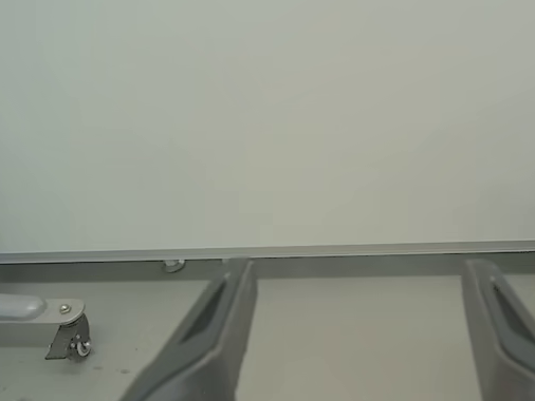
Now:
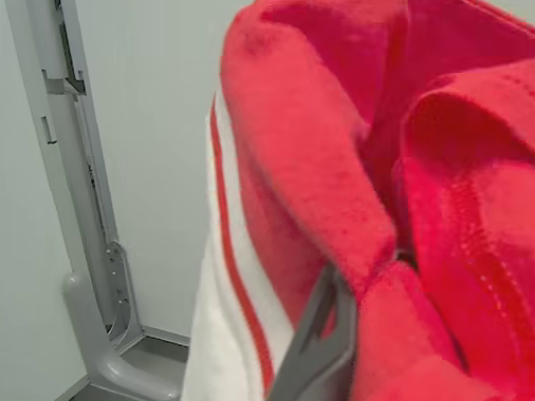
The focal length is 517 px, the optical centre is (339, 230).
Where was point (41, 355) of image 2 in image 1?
out of view
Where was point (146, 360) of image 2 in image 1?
[5, 288]
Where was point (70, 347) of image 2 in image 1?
out of view
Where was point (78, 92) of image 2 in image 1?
out of view
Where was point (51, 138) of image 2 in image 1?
out of view
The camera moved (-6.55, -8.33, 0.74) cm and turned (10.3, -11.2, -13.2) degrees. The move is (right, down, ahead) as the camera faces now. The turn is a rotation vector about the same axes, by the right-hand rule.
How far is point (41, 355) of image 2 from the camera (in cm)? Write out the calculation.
In image 1: out of view, so can't triangulate
Depth by eye ≈ 68.6 cm
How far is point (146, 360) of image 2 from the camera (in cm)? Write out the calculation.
In image 1: (5, 288)
Lens distortion: small
Without the rotation = (5, 288) rotated by (-10.3, 11.2, 13.2) degrees = (114, 312)
Disparity in y = 312 - 360 = -48 px
Pixels from centre = 312 - 230 = 82 px
Depth = (focal length * move down - pixels from centre * move ahead) / disparity = (517 * (-8.33) - 82 * 0.74) / (-48) = (-4306.61 - 60.68) / (-48) = -4367.29 / (-48) = 91.0 cm
